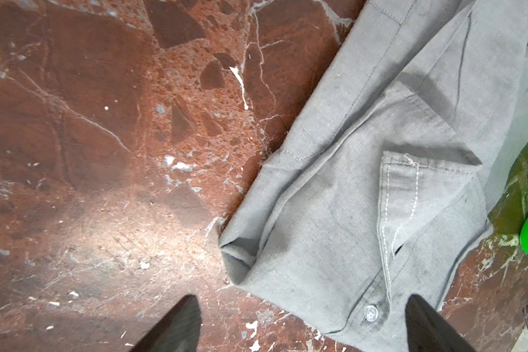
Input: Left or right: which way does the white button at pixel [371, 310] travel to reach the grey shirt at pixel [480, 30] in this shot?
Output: right
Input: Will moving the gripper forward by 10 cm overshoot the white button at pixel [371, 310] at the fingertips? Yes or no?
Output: yes
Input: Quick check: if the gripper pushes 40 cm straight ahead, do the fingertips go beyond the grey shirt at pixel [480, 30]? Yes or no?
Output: yes
